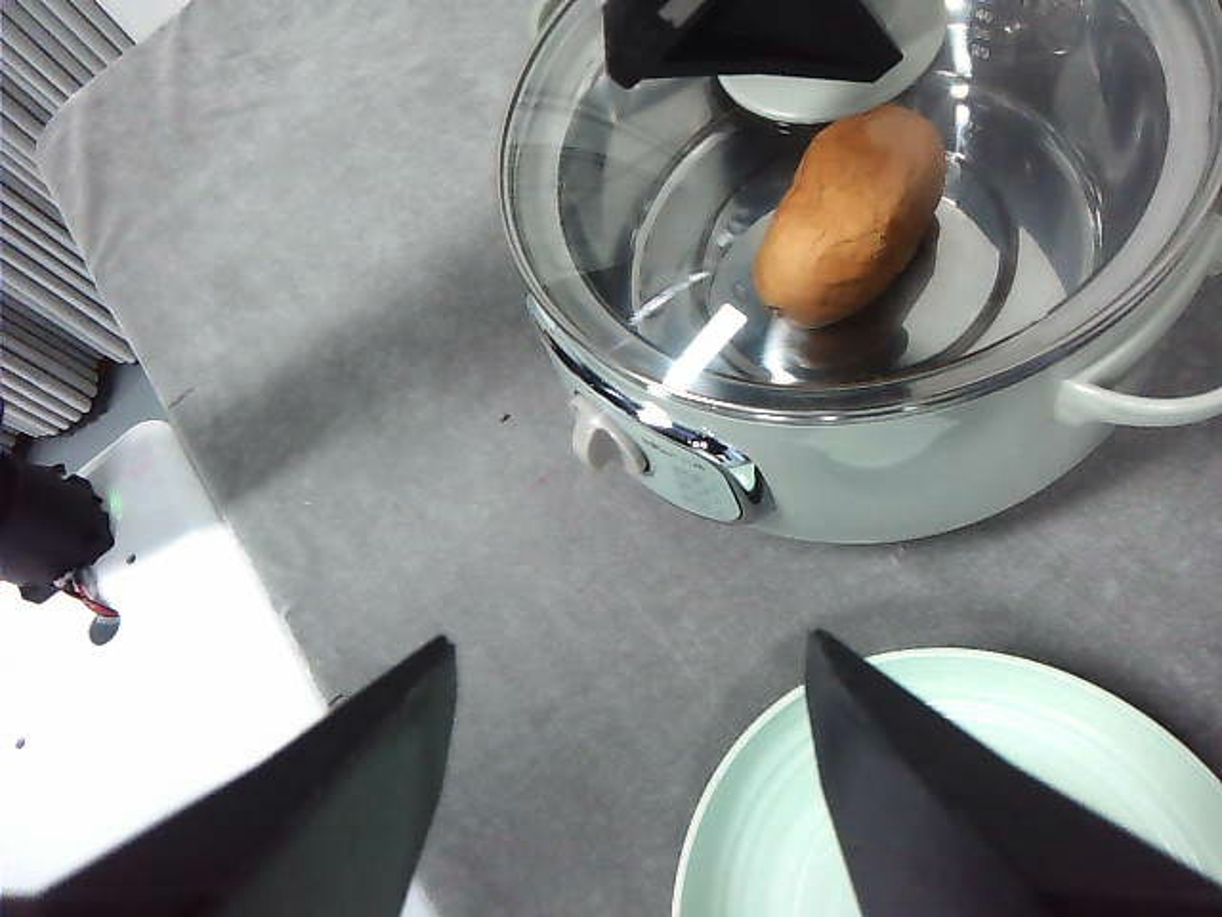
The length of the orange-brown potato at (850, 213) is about nine centimetres.
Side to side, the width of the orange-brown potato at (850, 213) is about five centimetres.
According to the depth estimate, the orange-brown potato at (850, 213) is thirty-two centimetres from the camera.
